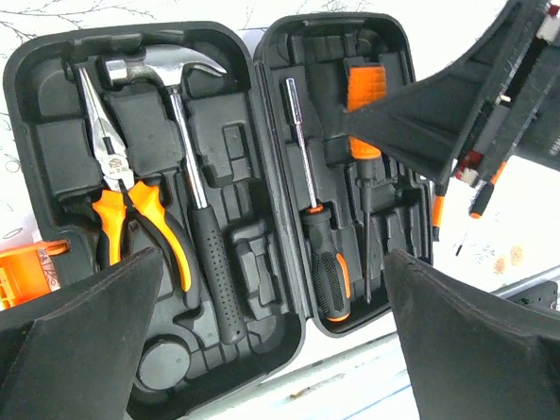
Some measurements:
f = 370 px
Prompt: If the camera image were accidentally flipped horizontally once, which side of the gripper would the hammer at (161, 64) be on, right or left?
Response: right

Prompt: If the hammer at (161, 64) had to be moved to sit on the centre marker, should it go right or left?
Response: right

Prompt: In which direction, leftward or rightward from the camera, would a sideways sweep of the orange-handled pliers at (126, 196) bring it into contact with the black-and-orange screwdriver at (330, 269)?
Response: rightward

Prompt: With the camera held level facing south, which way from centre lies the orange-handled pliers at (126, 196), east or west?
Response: east

